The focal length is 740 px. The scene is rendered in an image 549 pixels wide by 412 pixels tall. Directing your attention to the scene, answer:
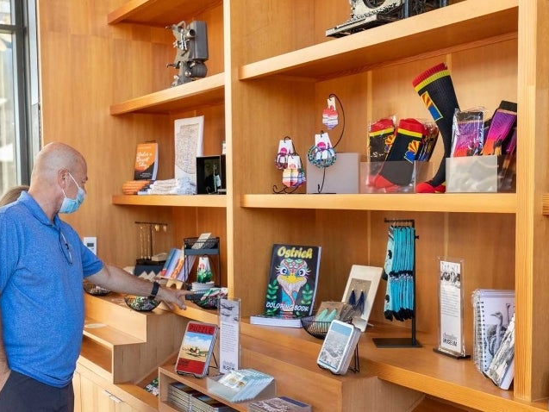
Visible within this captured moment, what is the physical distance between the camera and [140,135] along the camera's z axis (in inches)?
190

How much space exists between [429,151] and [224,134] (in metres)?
1.84

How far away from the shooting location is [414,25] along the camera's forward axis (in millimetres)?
2273

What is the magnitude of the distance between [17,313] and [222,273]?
165 centimetres

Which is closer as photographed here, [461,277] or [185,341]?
[461,277]

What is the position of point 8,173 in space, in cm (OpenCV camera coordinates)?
(-188, -23, 518)

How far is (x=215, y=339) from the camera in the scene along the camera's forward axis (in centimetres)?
295

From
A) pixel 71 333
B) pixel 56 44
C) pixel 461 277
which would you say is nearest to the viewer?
pixel 461 277

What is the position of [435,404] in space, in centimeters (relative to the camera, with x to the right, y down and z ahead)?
(56, 69, 255)

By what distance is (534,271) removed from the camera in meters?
1.89

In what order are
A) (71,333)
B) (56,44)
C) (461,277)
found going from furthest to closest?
(56,44)
(71,333)
(461,277)

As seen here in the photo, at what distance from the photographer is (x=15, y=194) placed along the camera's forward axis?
3.45m

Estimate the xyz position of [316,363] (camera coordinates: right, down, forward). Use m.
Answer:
(0.15, 0.55, 2.58)

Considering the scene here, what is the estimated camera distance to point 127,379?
371 cm

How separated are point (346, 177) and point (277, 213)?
1.63 feet

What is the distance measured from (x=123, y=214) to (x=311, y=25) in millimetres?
2039

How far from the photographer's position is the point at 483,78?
253 centimetres

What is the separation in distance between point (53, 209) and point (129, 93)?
2.02m

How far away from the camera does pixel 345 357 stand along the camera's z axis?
2.33 metres

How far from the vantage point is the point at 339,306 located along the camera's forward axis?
114 inches

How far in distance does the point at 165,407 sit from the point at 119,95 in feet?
7.66

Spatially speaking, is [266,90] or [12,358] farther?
[266,90]

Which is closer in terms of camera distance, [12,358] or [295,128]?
[12,358]
